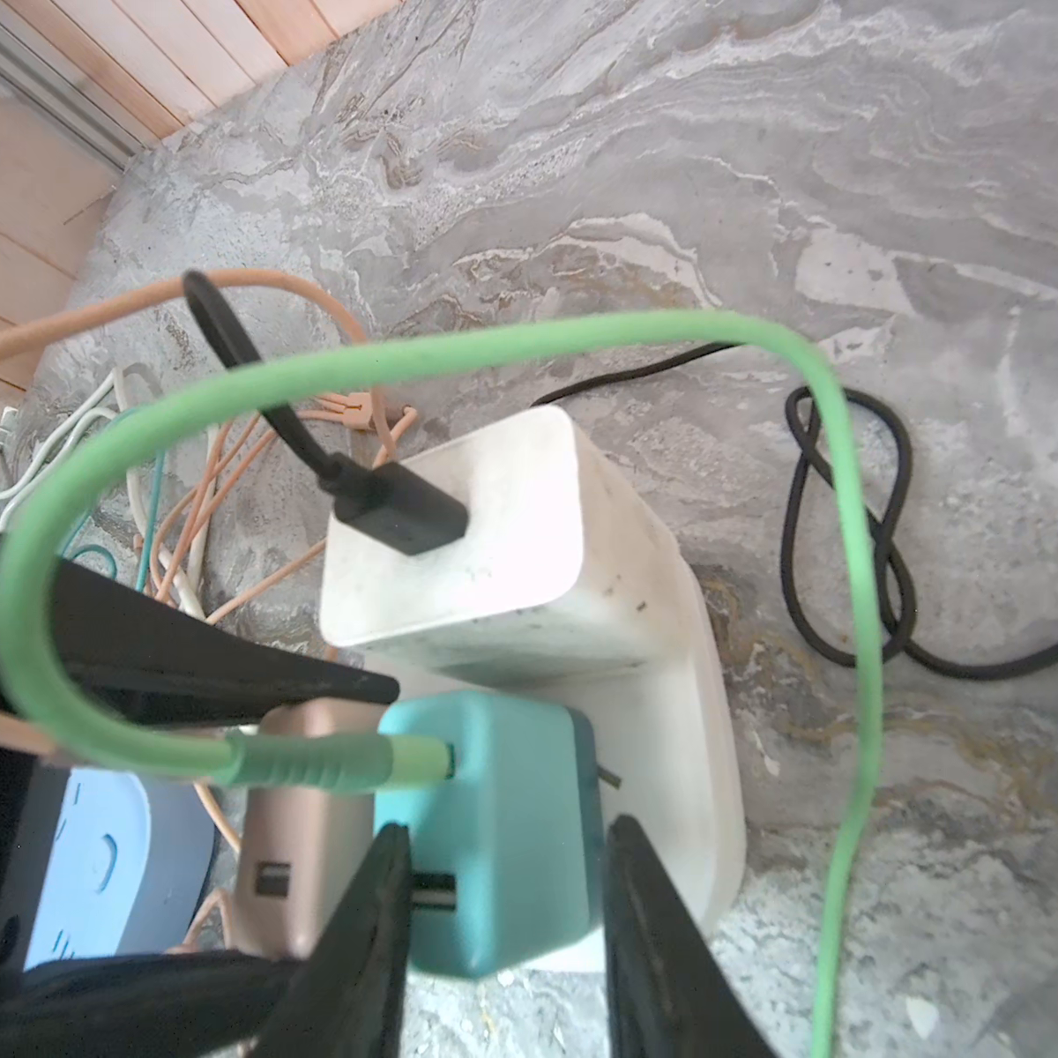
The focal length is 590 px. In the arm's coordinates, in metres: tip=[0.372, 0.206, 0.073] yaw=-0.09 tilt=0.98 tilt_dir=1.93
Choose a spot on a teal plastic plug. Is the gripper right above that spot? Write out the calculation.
Teal plastic plug: at (509, 828)
Where the gripper would land: (486, 855)
Gap right in the image ≈ 0.004 m
Gap up in the image ≈ 0.003 m
Image right, in the arm's axes = (cos(yaw), sin(yaw)) = (cos(-0.09), sin(-0.09)) = (0.996, -0.090)
Image up, in the arm's axes = (-sin(yaw), cos(yaw)) = (0.090, 0.996)
Move = gap right · image right + gap up · image up = 0.004 · (0.996, -0.090) + 0.003 · (0.090, 0.996) = (0.004, 0.003) m
Goal = tip + move = (0.372, 0.206) + (0.004, 0.003) = (0.376, 0.209) m
Distance to move = √(0.004² + 0.003²) = 0.005 m
Lined up (within 0.02 m)? 0.005 < 0.02, so yes
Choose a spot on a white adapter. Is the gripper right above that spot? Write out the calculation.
White adapter: at (555, 607)
Where the gripper would land: (486, 855)
Gap right in the image ≈ 0.020 m
Gap up in the image ≈ 0.032 m
Image right, in the arm's axes = (cos(yaw), sin(yaw)) = (cos(-0.09), sin(-0.09)) = (0.996, -0.090)
Image up, in the arm's axes = (-sin(yaw), cos(yaw)) = (0.090, 0.996)
Move = gap right · image right + gap up · image up = 0.020 · (0.996, -0.090) + 0.032 · (0.090, 0.996) = (0.023, 0.030) m
Goal = tip + move = (0.372, 0.206) + (0.023, 0.030) = (0.395, 0.236) m
Distance to move = √(0.023² + 0.030²) = 0.038 m
Lined up (within 0.02 m)? 0.038 ≥ 0.02, so no
